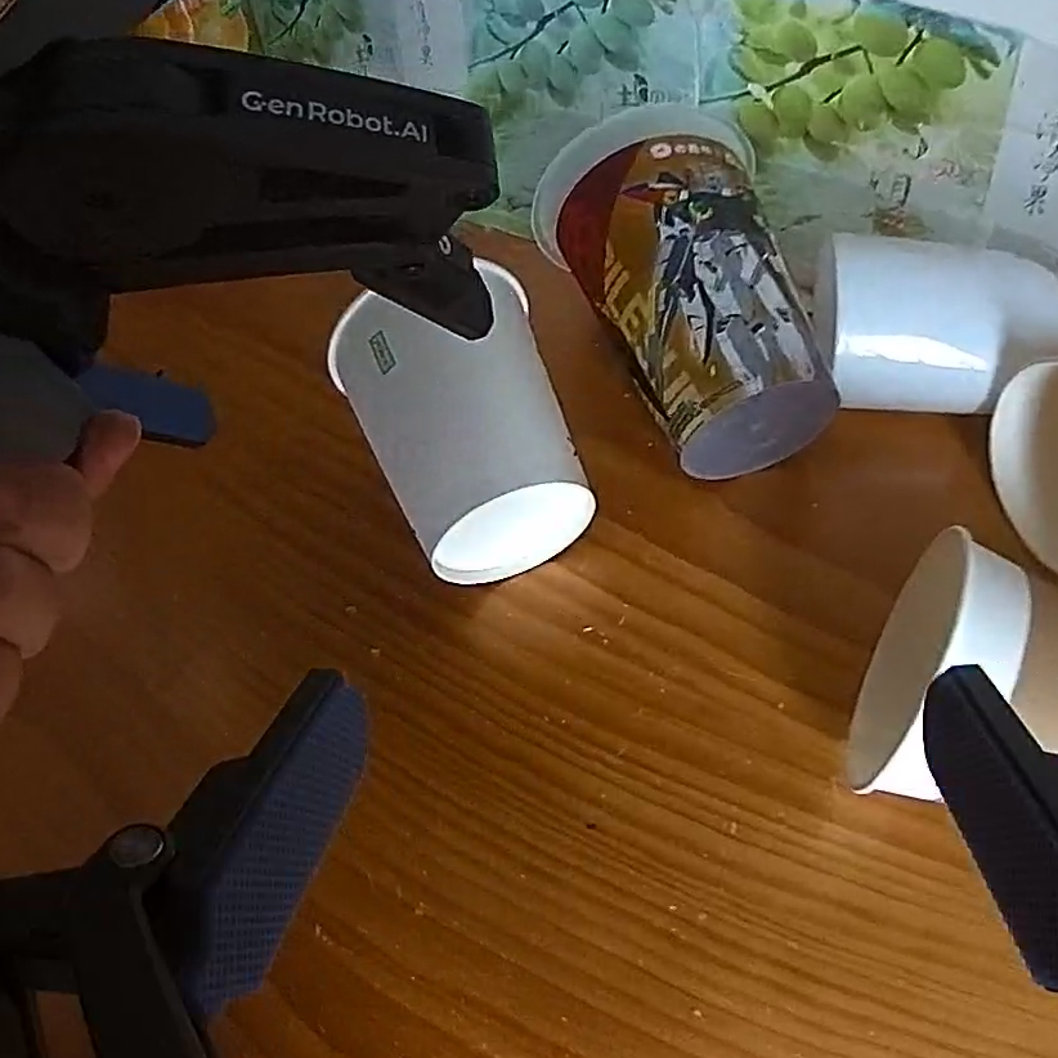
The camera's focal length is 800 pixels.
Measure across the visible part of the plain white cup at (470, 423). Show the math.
Real span ≈ 5.7 cm
Endpoints: (376, 455), (554, 395)
Apparent span = √((554 - 376)² + (455 - 395)²) = 188 px
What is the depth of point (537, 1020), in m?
0.171
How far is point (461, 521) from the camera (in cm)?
21.4
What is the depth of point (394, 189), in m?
0.126
